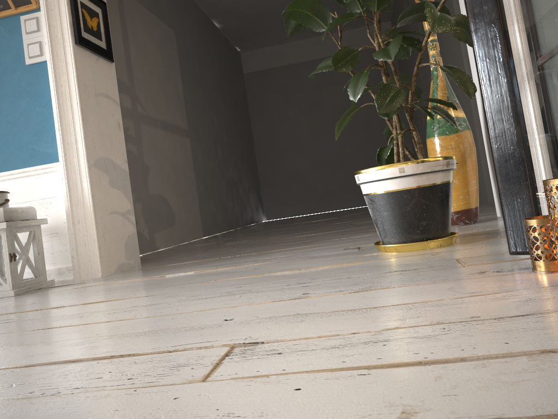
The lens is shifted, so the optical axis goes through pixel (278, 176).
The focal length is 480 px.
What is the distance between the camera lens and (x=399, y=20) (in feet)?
5.61

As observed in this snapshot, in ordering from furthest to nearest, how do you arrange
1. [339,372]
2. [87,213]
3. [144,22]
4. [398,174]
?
1. [144,22]
2. [87,213]
3. [398,174]
4. [339,372]

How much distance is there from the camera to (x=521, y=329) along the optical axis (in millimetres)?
648

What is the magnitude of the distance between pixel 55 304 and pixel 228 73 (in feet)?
20.1

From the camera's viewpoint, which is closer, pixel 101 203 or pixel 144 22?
pixel 101 203

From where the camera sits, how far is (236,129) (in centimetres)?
735

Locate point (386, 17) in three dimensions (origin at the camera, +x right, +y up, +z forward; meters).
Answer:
(1.75, 2.60, 7.89)

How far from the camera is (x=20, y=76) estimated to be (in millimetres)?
2497

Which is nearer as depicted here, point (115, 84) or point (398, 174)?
point (398, 174)

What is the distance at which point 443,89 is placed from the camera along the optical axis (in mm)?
2251

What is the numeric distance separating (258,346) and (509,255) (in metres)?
0.78

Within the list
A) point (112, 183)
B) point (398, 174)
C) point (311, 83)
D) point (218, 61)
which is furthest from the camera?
point (311, 83)

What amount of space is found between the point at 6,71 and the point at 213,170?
3471 mm

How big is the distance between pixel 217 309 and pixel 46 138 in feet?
5.82

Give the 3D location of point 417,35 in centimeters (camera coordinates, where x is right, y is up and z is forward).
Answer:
(160, 163, 560)

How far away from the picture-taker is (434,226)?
1.60 meters

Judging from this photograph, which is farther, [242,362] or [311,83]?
[311,83]

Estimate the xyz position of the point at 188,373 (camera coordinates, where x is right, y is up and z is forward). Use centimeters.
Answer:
(-13, -28, 68)

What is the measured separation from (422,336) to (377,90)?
7738 millimetres

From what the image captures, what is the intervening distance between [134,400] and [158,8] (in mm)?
4865

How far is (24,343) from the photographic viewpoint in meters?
1.04

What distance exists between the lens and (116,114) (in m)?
2.76

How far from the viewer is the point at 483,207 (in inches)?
127
